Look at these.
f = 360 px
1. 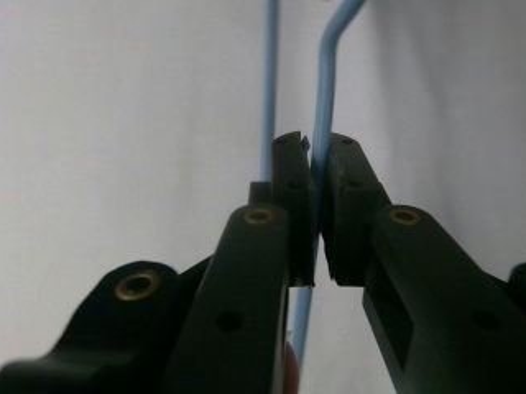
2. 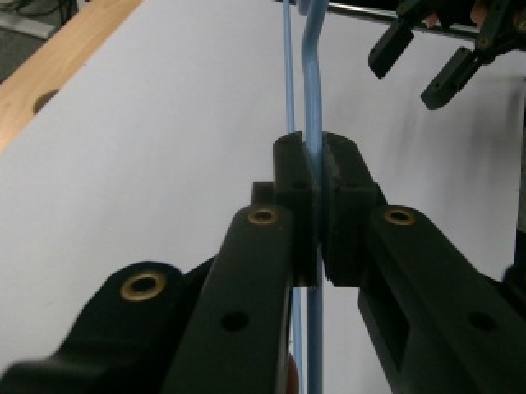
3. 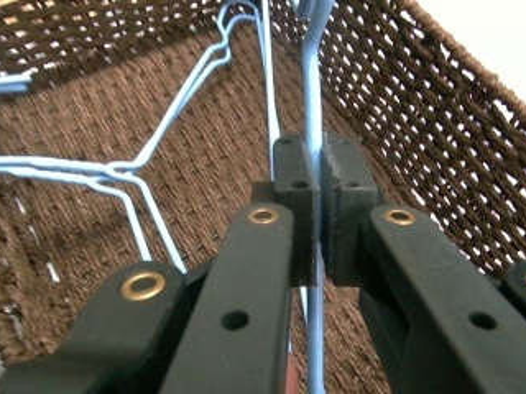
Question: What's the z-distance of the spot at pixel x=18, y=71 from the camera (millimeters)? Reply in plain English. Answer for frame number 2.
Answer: Roughly 485 mm from the viewpoint.

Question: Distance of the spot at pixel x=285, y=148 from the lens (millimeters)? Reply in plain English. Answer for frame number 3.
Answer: 112 mm or so.

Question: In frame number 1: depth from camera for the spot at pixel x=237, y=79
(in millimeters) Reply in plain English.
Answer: Approximately 199 mm.

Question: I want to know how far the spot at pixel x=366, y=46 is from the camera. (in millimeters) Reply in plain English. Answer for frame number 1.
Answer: 166 mm or so.

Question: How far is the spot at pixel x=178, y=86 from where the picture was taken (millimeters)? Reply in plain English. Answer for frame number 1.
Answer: Depth: 219 mm.

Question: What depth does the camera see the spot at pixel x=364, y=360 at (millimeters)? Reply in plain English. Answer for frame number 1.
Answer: That's 147 mm.

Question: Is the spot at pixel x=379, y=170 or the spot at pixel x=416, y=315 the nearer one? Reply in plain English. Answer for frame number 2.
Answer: The spot at pixel x=416, y=315 is closest.

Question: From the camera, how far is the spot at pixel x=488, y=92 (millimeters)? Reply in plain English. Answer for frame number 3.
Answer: Its depth is about 182 mm.

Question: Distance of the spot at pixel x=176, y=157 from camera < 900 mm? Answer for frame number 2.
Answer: Yes

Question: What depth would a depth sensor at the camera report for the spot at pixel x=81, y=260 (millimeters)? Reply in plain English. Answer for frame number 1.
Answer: Roughly 237 mm from the viewpoint.

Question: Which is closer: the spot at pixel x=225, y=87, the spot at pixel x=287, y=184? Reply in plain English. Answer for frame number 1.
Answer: The spot at pixel x=287, y=184 is nearer.

